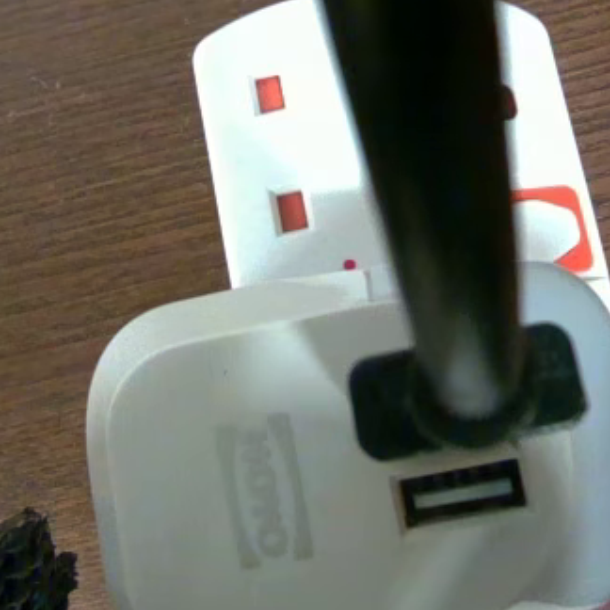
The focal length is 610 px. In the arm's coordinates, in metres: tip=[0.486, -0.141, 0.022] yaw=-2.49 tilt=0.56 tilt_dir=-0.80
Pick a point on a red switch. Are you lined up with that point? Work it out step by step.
Red switch: at (292, 211)
Spot straight below the gripper: (350, 549)
Offset right in the picture: about -0.012 m
Offset up in the picture: about 0.057 m
Picture right, in the arm's axes = (cos(yaw), sin(yaw)) = (cos(-2.49), sin(-2.49)) = (-0.795, -0.606)
Picture up, in the arm's axes = (-sin(yaw), cos(yaw)) = (0.606, -0.795)
Move = offset right * picture right + offset up * picture up = -0.012 * (-0.795, -0.606) + 0.057 * (0.606, -0.795) = (0.044, -0.038) m
New position = tip + move = (0.486, -0.141) + (0.044, -0.038) = (0.530, -0.179) m
Length of the move = sqrt(0.044^2 + (-0.038)^2) = 0.058 m
Lined up (within 0.02 m)? 0.058 >= 0.02, so no
